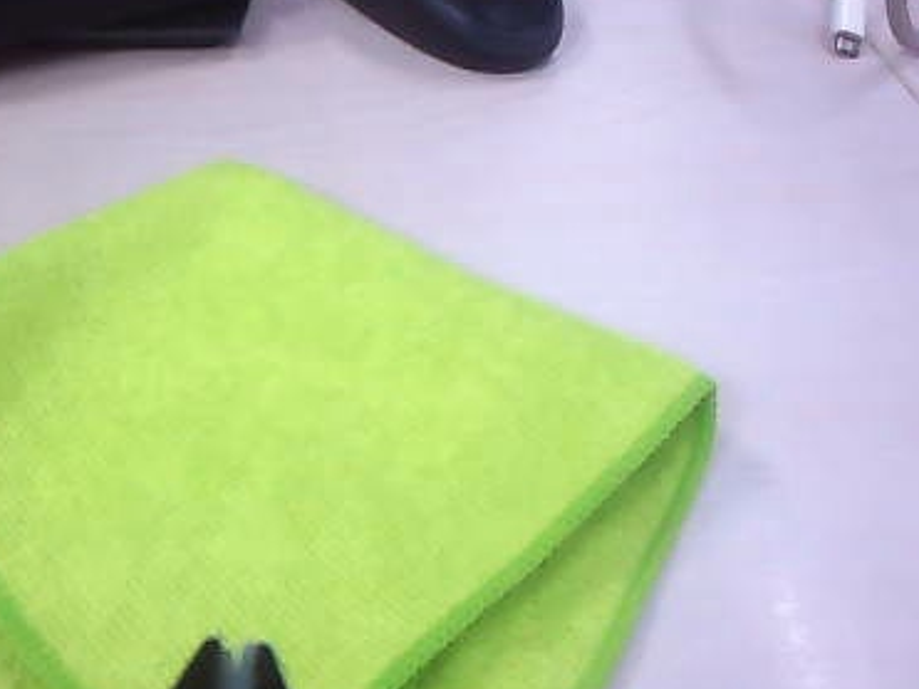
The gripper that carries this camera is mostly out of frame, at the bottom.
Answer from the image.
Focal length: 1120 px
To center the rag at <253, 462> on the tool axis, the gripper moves 0.012 metres left and 0.089 metres down.
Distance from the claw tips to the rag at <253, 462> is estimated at 0.152 metres.
